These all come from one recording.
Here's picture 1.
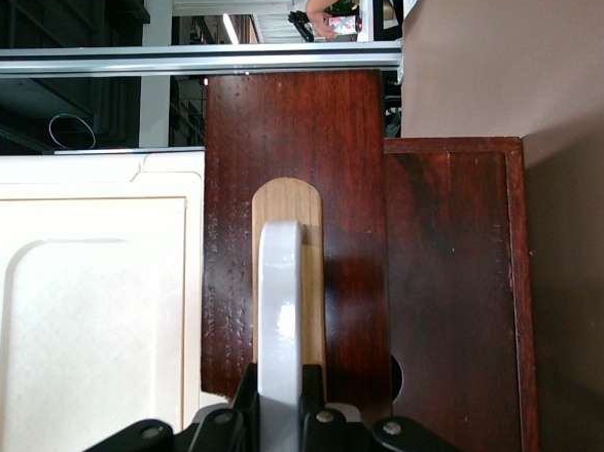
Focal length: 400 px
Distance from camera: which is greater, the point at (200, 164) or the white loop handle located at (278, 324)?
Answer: In this photo, of the point at (200, 164) and the white loop handle located at (278, 324), the more distant one is the point at (200, 164).
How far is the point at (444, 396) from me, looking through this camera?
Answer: From where the picture was taken, the point at (444, 396) is about 266 mm away.
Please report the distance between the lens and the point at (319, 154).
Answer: Measured from the camera, the point at (319, 154) is 172 mm away.
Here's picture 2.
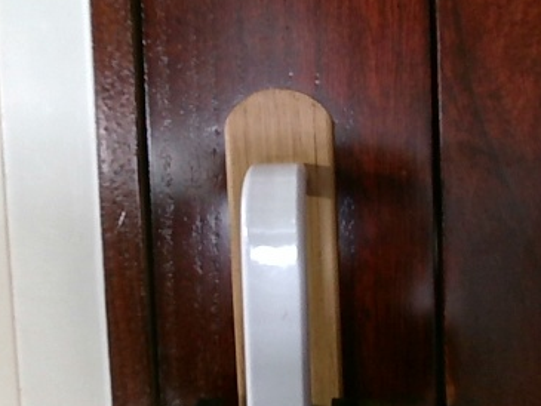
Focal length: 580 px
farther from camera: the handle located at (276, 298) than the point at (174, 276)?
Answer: No.
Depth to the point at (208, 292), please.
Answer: The point at (208, 292) is at a depth of 163 mm.
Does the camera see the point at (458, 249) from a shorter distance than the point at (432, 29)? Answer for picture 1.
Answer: Yes.
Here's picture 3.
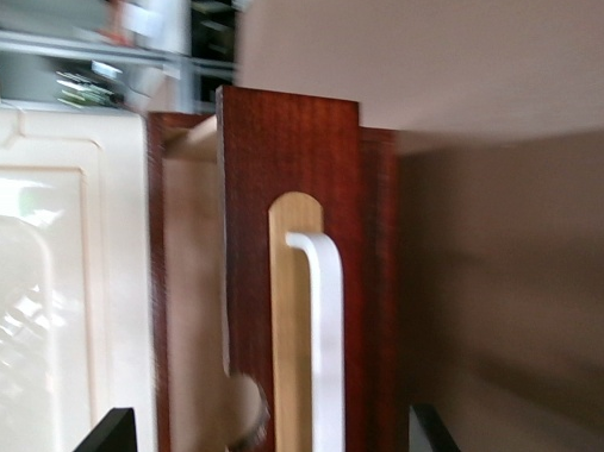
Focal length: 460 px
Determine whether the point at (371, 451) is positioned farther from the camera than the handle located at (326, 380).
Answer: Yes.
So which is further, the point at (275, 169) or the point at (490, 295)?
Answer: Of the point at (275, 169) and the point at (490, 295), the more distant from the viewpoint is the point at (490, 295).
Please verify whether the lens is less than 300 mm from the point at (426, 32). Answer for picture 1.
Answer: No.
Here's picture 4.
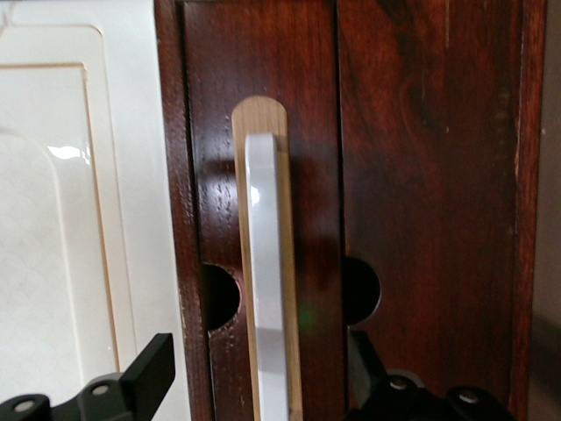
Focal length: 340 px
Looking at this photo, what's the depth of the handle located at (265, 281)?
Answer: Relative to the camera, the handle located at (265, 281) sits at a depth of 160 mm.
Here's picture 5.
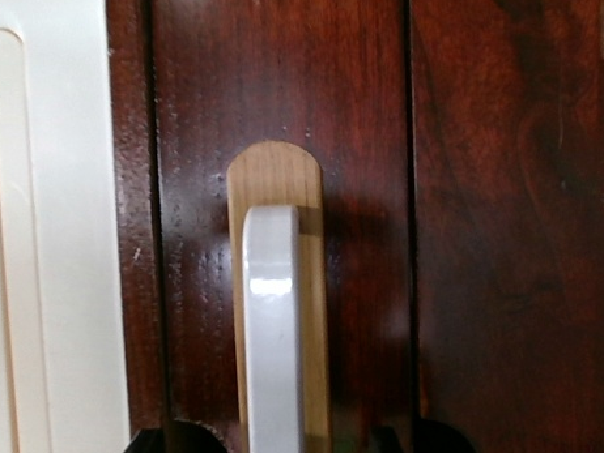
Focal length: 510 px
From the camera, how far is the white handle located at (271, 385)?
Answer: The white handle located at (271, 385) appears at a camera distance of 128 mm.
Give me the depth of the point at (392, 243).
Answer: The depth of the point at (392, 243) is 157 mm.
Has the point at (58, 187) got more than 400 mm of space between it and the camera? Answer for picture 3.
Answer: No.
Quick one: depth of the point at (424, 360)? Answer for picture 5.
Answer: The depth of the point at (424, 360) is 157 mm.
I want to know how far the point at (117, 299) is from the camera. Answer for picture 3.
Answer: The estimated depth of the point at (117, 299) from the camera is 319 mm.
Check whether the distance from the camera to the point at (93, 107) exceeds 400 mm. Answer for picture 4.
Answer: No.
